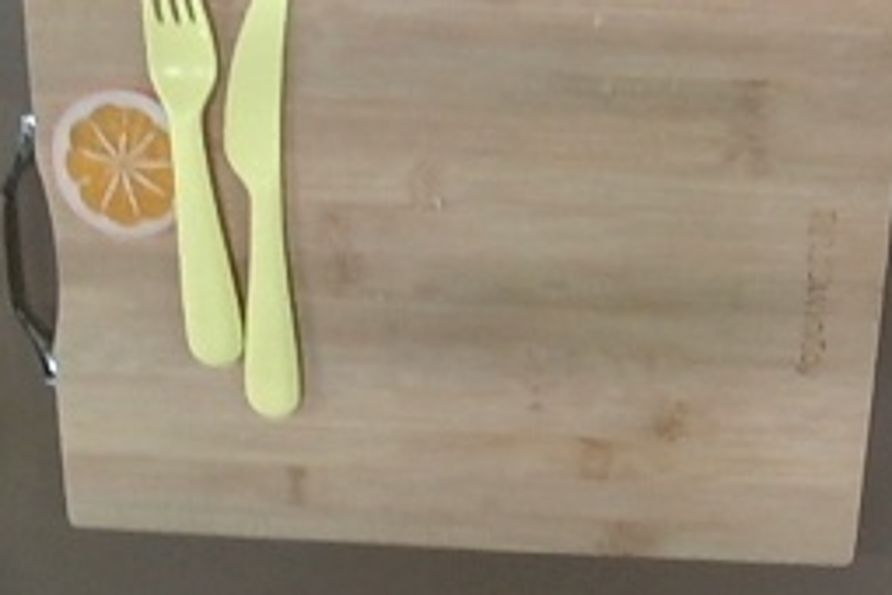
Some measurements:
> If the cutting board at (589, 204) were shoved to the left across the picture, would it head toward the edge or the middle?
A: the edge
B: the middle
B
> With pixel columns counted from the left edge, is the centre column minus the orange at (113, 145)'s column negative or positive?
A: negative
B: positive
B
